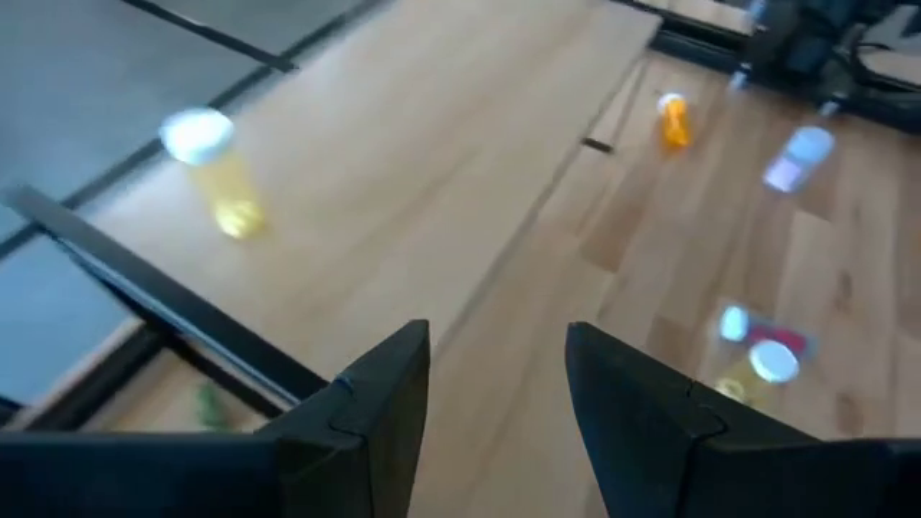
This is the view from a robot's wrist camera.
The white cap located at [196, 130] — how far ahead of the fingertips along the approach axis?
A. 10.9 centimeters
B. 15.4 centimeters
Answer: A. 10.9 centimeters
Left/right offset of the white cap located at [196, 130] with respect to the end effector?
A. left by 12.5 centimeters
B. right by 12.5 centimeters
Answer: A. left by 12.5 centimeters
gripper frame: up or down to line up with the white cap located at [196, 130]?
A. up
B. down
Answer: A. up
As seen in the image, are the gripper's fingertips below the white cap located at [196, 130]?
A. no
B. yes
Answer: B. yes
